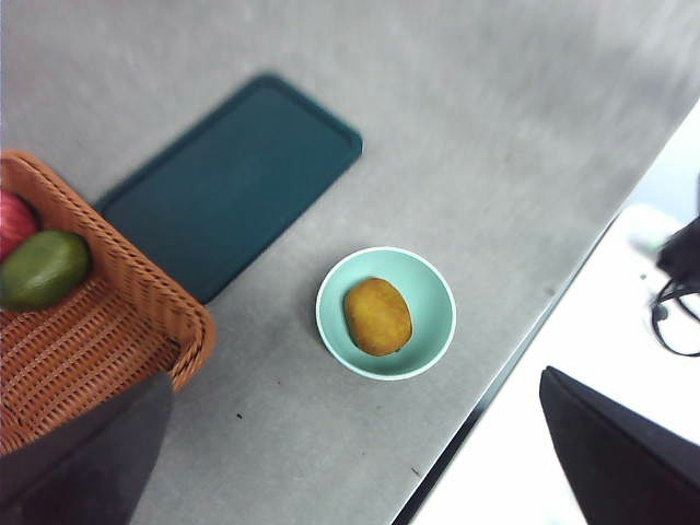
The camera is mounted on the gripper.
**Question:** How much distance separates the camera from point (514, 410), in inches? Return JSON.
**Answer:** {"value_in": 17.7}

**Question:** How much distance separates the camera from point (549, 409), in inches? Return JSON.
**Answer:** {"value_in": 4.5}

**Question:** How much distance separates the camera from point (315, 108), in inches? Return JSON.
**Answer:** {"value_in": 22.6}

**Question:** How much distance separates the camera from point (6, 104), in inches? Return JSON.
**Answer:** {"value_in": 22.3}

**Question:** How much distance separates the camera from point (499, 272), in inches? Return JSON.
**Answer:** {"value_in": 19.9}

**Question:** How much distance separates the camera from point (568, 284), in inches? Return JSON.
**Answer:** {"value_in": 20.1}

